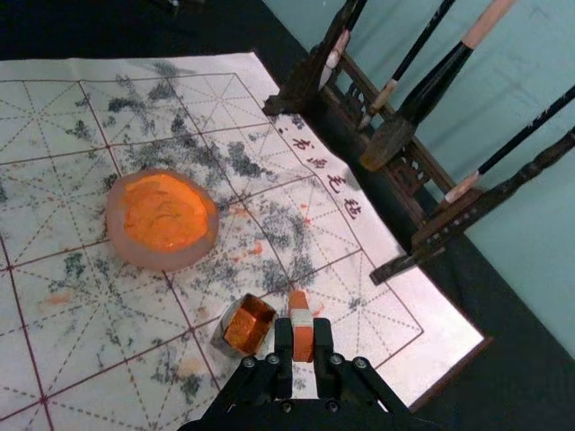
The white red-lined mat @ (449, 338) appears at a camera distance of 0.34m.
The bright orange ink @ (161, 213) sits 0.31m from the camera.
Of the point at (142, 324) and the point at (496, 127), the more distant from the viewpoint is the point at (496, 127).
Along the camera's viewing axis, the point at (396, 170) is 0.37m out.
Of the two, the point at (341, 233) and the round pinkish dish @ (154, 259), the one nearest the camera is the round pinkish dish @ (154, 259).
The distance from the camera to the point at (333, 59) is 0.39m.
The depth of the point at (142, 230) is 0.29m.
